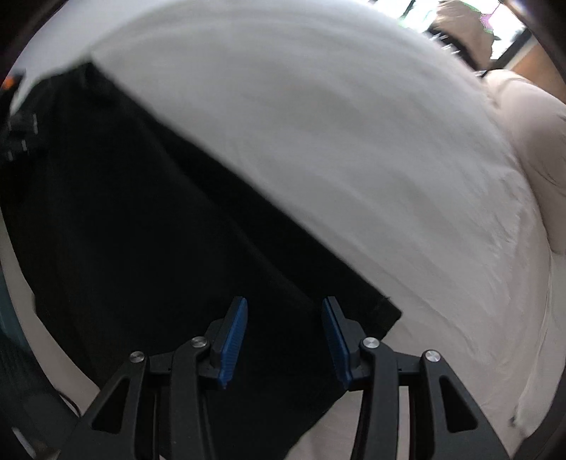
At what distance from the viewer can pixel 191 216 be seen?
0.472 ft

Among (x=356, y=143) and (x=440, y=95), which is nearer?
(x=356, y=143)

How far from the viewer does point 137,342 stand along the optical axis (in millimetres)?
119

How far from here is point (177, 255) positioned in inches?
5.42

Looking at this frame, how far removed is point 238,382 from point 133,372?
0.082 m

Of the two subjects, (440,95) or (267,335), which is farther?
(440,95)

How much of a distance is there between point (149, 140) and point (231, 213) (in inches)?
4.12

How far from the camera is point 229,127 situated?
16.8 centimetres

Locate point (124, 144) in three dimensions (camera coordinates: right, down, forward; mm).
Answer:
(-142, -89, 143)

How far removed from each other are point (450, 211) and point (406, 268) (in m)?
0.104

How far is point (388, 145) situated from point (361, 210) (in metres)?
0.092

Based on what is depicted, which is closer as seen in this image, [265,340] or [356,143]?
[265,340]

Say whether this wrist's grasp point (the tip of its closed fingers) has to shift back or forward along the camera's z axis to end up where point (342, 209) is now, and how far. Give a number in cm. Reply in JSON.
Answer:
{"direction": "forward", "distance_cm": 3.8}

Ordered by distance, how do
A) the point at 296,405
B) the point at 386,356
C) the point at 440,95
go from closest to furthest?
the point at 386,356 → the point at 296,405 → the point at 440,95

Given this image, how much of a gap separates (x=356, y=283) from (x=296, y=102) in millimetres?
178

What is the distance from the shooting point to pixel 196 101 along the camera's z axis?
0.556ft

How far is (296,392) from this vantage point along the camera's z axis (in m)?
0.123

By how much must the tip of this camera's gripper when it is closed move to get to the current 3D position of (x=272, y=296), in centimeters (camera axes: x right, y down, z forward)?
(-0.8, -0.3, 1.0)

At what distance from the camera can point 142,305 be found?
12.5 centimetres

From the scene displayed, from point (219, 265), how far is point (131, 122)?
165mm

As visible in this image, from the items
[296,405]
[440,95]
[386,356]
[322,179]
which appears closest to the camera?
[386,356]

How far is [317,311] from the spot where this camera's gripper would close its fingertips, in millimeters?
27

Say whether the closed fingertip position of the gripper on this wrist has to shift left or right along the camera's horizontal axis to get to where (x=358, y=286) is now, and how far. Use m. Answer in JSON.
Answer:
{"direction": "right", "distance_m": 0.053}

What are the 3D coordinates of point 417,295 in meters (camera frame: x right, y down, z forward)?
(0.115, 0.044, 0.161)

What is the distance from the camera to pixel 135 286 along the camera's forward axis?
12.8cm

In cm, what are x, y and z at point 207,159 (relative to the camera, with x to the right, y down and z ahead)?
(-5.9, -6.6, 15.5)

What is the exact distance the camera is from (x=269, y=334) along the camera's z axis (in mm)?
135
